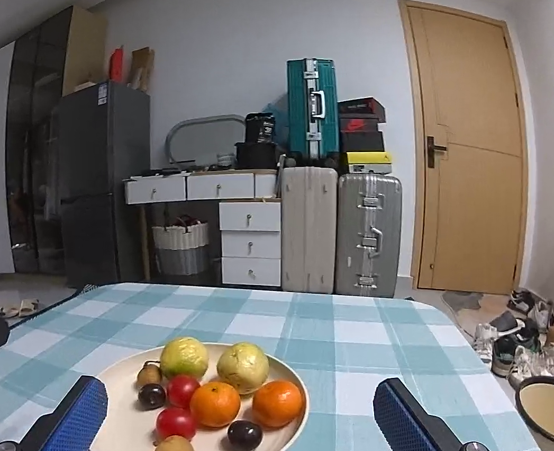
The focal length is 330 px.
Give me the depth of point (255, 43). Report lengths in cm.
214.8 cm
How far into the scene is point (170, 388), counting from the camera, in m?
0.244 m
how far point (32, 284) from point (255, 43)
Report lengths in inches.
101.9 in
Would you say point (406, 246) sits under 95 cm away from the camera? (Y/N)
N
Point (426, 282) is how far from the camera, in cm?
213.0 cm
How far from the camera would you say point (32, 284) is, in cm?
211.7 cm
